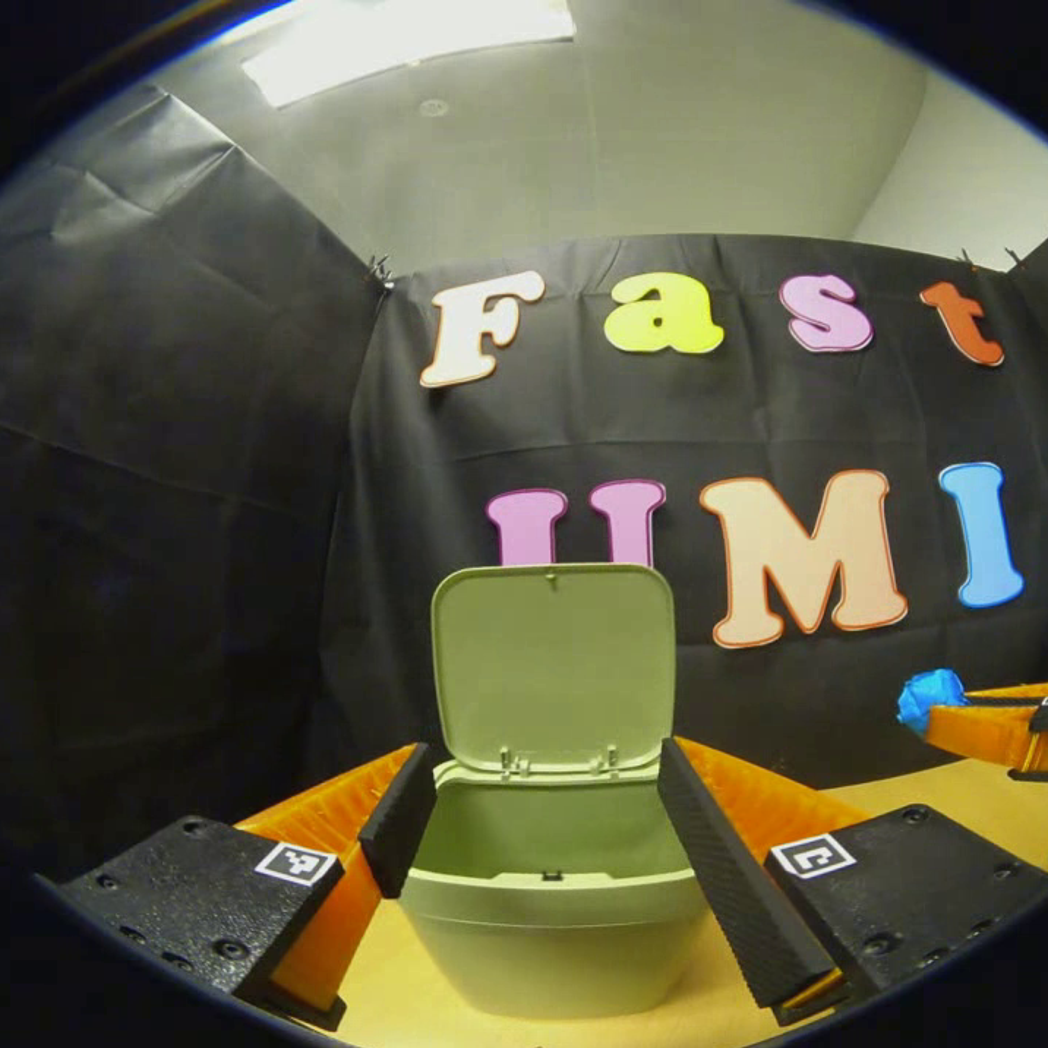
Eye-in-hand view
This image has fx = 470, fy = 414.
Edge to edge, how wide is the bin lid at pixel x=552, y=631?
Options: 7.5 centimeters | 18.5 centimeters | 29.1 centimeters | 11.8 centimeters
18.5 centimeters
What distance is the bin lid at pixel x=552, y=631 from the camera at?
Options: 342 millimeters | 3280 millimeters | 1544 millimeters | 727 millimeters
342 millimeters
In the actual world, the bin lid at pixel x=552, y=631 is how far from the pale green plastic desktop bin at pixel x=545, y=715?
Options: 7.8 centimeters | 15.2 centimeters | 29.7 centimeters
7.8 centimeters
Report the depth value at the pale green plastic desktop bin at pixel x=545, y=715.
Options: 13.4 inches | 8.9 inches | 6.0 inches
13.4 inches
